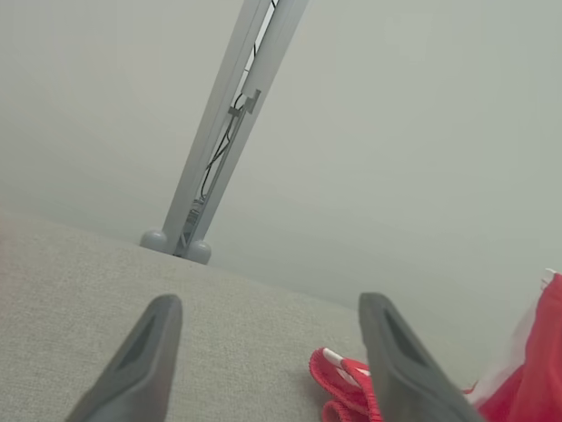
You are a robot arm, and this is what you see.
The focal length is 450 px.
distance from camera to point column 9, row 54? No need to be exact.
573 millimeters

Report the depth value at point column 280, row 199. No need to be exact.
738 millimeters

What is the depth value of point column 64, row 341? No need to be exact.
274 millimeters

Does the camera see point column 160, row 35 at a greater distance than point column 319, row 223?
No

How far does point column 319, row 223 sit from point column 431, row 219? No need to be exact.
202 millimeters

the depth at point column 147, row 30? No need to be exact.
590 millimeters

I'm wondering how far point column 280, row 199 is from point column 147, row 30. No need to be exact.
309 millimeters

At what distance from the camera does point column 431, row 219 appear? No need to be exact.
799 millimeters

